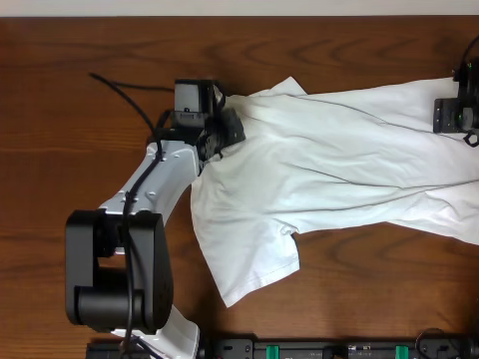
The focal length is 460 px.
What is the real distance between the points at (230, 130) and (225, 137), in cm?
2.3
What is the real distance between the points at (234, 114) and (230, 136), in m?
0.040
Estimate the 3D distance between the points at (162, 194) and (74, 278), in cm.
12.6
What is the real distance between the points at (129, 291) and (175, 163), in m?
0.179
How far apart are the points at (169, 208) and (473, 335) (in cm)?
51.7
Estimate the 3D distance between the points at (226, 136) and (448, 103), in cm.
42.1
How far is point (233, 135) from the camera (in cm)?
81.7
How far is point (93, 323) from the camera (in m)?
0.471
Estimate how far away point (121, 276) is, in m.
0.475
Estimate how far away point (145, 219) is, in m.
0.462
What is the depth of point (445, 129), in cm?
87.2
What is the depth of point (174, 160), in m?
0.584
